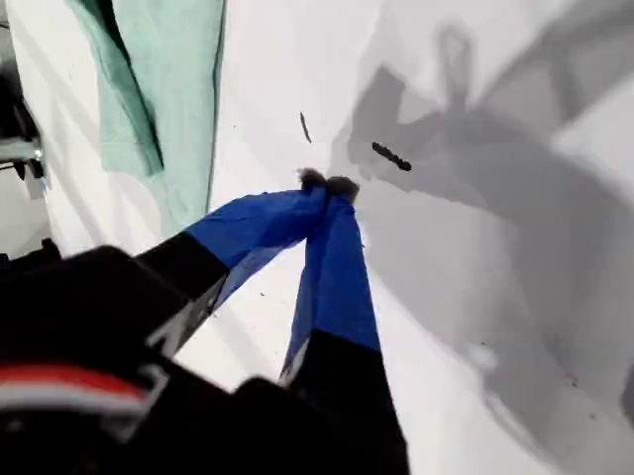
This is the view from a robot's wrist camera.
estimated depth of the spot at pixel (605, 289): 12 centimeters
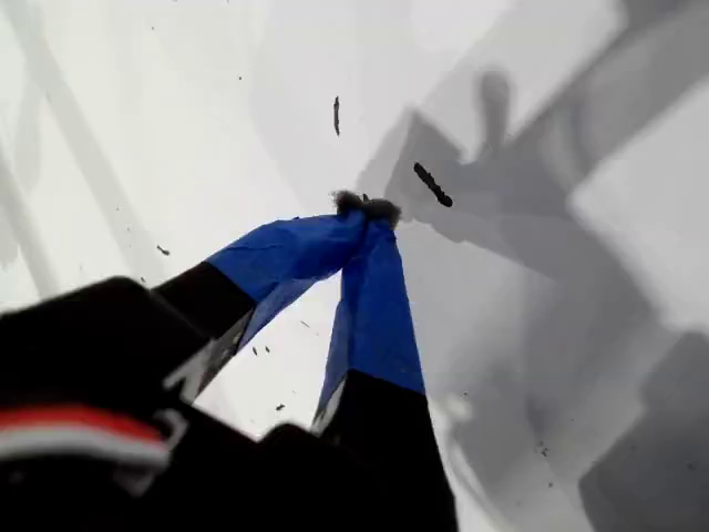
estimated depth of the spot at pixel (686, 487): 14 centimeters
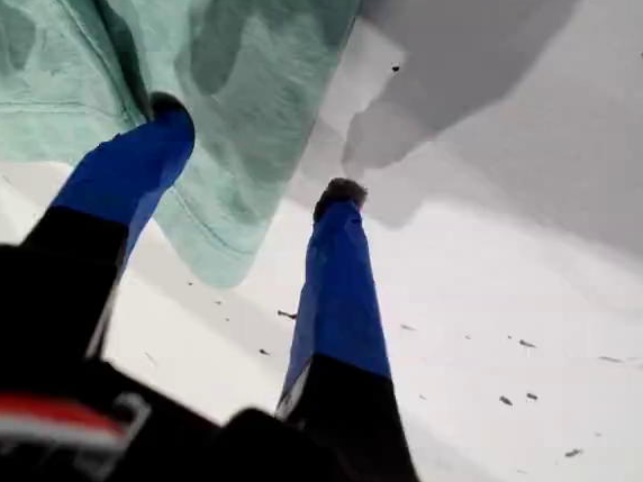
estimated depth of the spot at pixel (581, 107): 12 centimeters
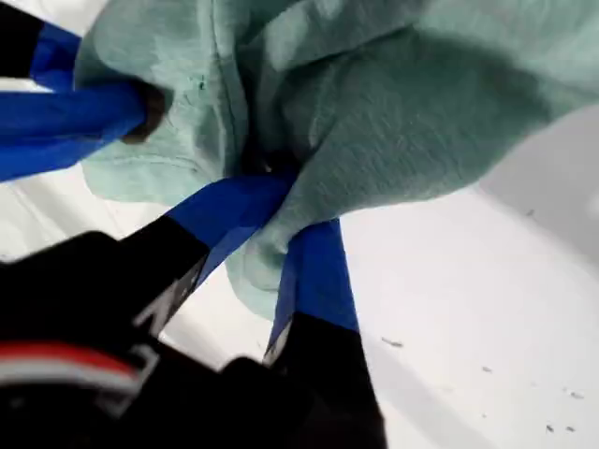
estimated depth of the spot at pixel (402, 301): 24 centimeters
